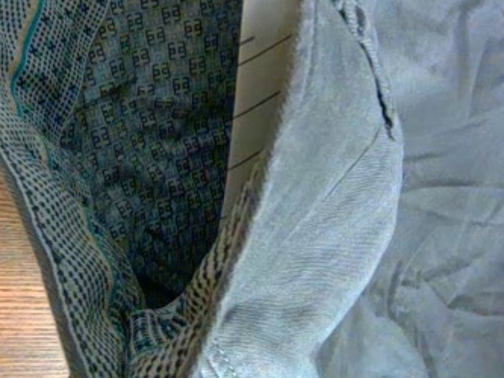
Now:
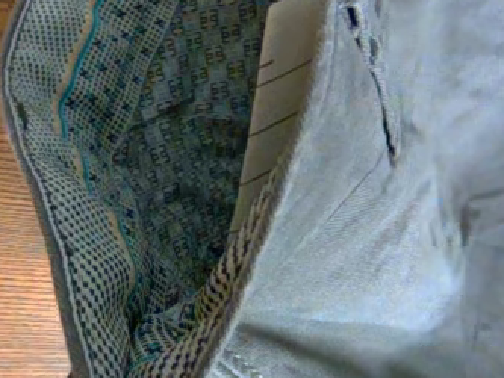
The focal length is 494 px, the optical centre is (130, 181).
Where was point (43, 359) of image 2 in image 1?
[3, 367]
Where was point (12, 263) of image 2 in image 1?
out of view
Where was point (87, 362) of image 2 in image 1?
on the gripper
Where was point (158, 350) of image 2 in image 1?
on the gripper
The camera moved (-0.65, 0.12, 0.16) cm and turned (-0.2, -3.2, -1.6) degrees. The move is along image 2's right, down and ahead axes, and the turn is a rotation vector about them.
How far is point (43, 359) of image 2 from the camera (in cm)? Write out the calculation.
Match in image 1: (3, 367)
Lens distortion: small
With the camera's turn undone = (3, 367) rotated by (0.2, 3.2, 1.6) degrees = (27, 359)
Parallax in x = 27 − 43 = -16 px
Pixels from centre = 27 − 130 = -103 px
Depth = (focal length × move right − pixels from centre × move ahead) / parallax = (494 × (-0.65) − (-103) × 0.16) / (-16) = (-321.1 − (-16.48)) / (-16) = -304.62 / (-16) = 19.0 cm
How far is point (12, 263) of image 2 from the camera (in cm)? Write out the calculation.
Match in image 1: out of view, so can't triangulate
Depth ≈ 17.5 cm
